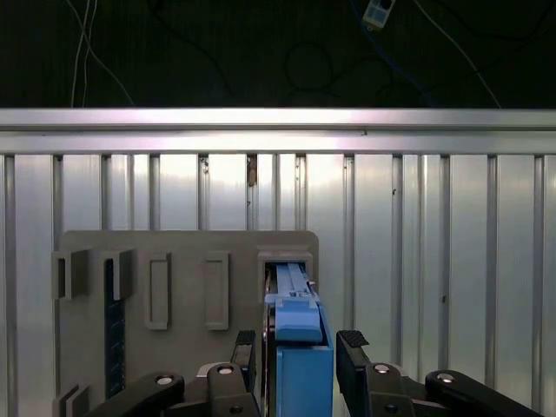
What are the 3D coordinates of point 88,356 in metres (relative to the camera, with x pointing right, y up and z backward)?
(-0.151, -0.116, -0.275)

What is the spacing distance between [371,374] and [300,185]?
19.0 cm

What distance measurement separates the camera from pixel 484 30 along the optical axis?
3.558 feet

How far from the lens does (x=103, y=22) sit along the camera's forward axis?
107.0 cm

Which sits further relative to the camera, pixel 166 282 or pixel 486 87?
pixel 486 87

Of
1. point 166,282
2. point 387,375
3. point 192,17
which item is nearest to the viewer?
point 387,375

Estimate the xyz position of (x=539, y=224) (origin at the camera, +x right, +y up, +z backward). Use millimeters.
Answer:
(221, -10, -285)

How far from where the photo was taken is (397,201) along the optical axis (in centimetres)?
28.6

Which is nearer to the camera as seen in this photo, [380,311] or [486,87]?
[380,311]

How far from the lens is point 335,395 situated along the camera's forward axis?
0.282m

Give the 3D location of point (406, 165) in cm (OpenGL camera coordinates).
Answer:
(10.7, 3.9, -28.3)

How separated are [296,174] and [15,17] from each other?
1288 millimetres

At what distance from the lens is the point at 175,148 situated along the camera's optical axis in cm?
28.0

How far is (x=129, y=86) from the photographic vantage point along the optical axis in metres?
1.068

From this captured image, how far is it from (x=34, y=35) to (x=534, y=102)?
1599mm

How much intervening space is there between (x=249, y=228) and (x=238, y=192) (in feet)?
0.100

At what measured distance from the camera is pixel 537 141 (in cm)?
28.3

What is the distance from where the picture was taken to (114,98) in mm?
1067

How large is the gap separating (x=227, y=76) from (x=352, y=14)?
439 millimetres

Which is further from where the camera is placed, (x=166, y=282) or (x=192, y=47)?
(x=192, y=47)

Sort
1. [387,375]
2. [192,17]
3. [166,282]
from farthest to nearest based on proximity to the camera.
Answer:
[192,17]
[166,282]
[387,375]

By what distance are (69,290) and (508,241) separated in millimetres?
348

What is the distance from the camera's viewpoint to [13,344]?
0.281 metres
